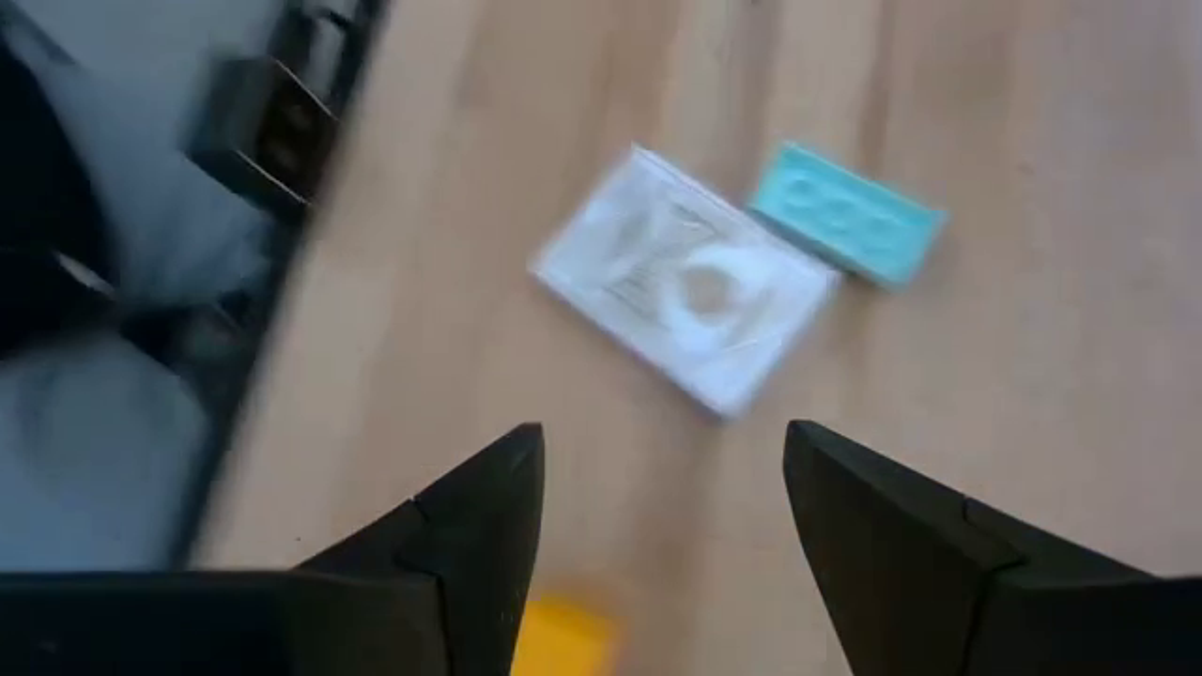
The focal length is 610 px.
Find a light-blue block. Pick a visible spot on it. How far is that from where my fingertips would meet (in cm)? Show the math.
Where the fingertips would meet: at (662, 446), depth ≈ 10.9 cm
Light-blue block: at (846, 216), depth ≈ 22.0 cm
Ahead = object depth - fingertip depth = 22.0 - 10.9 = 11.1 cm
Right of the fingertips ≈ 7.8 cm
Down from the fingertips ≈ -6.4 cm
Straight-line distance = √(ahead² + right² + down²) = √(11.1² + 7.8² + (-6.4)²) = 15.0 cm
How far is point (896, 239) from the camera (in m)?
0.22
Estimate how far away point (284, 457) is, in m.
0.23
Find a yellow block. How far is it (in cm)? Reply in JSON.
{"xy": [566, 637], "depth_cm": 19.4}
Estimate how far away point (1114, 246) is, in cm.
21.8
